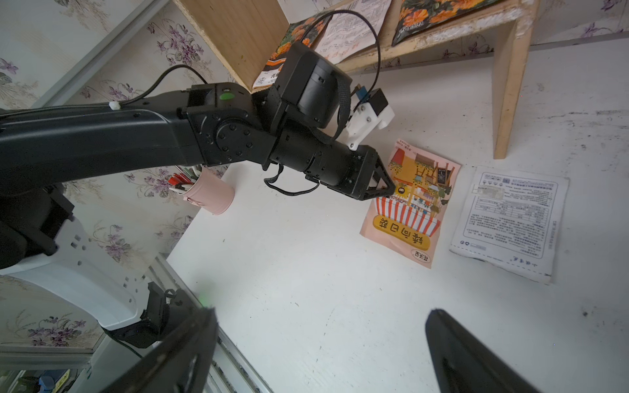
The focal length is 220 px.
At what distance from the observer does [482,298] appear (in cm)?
28.0

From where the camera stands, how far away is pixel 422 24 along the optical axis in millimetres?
244

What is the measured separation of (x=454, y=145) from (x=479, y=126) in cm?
5.1

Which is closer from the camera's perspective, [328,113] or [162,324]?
[328,113]

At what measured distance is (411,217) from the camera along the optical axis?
0.371 meters

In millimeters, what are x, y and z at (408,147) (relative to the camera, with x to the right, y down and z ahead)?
(174, -85, 419)

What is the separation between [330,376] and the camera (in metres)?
0.318

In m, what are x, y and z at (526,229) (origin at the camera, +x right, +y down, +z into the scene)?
(0.278, 0.043, 0.292)

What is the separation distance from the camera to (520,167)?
0.331m

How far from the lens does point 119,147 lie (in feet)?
0.643

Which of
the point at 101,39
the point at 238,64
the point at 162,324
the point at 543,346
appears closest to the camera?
the point at 543,346

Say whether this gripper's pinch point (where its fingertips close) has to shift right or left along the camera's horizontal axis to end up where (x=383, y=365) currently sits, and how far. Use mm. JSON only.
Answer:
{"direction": "right", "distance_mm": 88}

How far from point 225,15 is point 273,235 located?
0.389 meters

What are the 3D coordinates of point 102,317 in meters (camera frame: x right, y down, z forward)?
(-0.331, 0.176, 0.339)

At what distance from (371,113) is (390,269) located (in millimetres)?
223

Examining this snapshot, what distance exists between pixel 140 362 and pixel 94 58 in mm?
719

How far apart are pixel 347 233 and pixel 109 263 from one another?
0.376 m

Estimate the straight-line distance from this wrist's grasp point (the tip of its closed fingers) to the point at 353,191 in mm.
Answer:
210

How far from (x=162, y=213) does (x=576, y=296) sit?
0.892m

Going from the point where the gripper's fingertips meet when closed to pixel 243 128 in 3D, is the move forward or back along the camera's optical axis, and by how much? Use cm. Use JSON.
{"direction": "forward", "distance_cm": 11.9}

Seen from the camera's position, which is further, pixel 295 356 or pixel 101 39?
pixel 101 39

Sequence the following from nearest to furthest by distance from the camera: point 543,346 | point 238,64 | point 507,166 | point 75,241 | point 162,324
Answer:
point 543,346 < point 75,241 < point 507,166 < point 238,64 < point 162,324

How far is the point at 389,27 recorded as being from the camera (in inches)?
11.32

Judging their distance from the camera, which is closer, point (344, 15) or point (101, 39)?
point (344, 15)

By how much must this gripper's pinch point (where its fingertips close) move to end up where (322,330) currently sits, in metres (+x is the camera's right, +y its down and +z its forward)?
(0.009, 0.151, 0.258)

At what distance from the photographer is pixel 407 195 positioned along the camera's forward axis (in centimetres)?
38.8

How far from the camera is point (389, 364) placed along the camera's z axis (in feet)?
0.959
